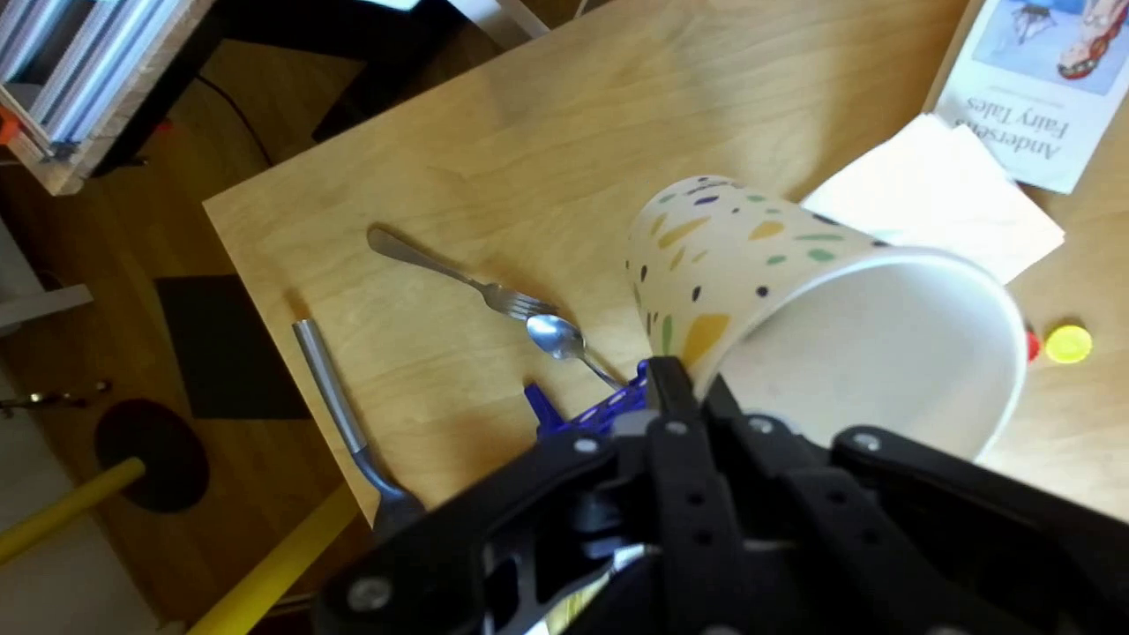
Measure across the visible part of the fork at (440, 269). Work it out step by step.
True size: about 19.6 cm
Edge pixels: (367, 237), (539, 314)
Apparent size = sqrt((539 - 367)^2 + (314 - 237)^2) = 188 px
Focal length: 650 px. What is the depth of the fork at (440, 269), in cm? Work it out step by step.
Depth = focal length * true size / apparent size = 650 * 19.6 / 188 = 67.8 cm
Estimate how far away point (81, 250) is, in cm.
166.3
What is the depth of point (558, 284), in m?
0.648
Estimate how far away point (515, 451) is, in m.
0.719
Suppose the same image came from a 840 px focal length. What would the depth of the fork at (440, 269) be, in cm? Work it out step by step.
Depth = focal length * true size / apparent size = 840 * 19.6 / 188 = 87.6 cm
